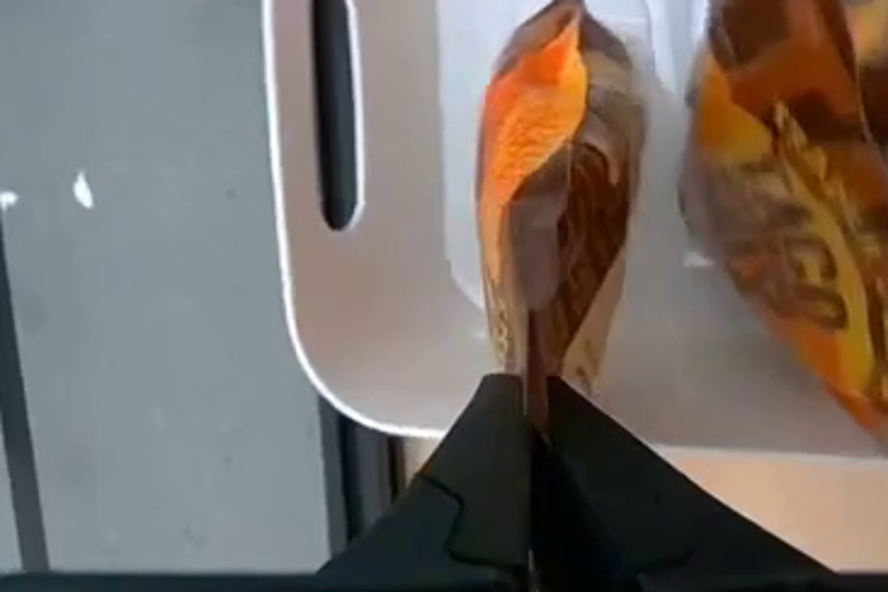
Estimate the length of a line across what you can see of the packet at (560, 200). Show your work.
Physical span ≈ 2.7 cm
Endpoints: (478, 191), (630, 209)
Span in the image = √((630 - 478)² + (209 - 191)²) = 153 px
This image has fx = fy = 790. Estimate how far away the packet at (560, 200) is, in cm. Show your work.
Depth = focal length × physical span / span in the image = 790 × 2.7 / 153 = 13.9 cm
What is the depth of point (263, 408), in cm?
128.5
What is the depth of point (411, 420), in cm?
16.4
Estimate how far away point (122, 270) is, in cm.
133.3
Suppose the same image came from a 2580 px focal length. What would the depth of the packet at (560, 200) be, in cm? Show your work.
Depth = focal length × physical span / span in the image = 2580 × 2.7 / 153 = 45.5 cm
